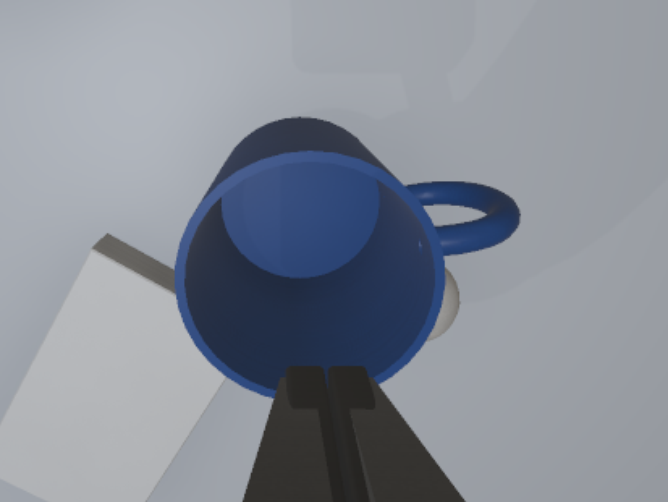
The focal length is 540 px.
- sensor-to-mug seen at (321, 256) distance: 26.2 cm
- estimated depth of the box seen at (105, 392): 25.4 cm
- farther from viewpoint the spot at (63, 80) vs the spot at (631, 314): the spot at (631, 314)
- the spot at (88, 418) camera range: 25.7 cm
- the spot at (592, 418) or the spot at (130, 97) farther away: the spot at (592, 418)
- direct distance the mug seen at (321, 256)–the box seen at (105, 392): 12.2 cm
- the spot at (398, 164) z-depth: 25.4 cm
